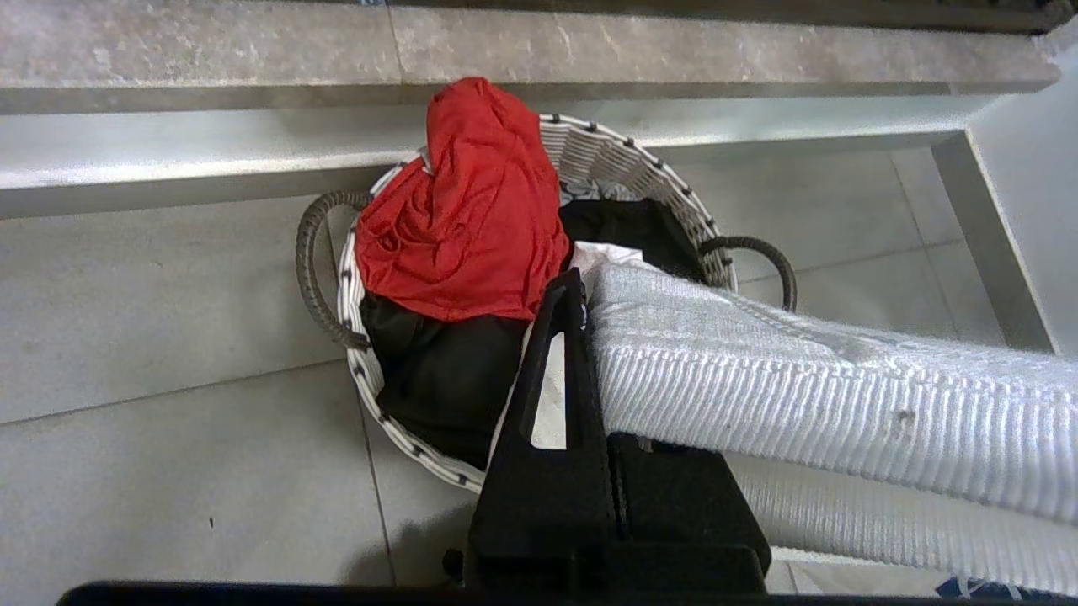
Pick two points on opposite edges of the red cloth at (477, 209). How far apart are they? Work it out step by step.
Actual size ≈ 21.2 cm
Edges: (422, 313), (530, 111)
Size in the image = √((530 - 422)² + (313 - 111)²) = 229 px
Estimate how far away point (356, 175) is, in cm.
73.8
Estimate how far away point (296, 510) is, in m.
0.66
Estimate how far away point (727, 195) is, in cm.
99.8
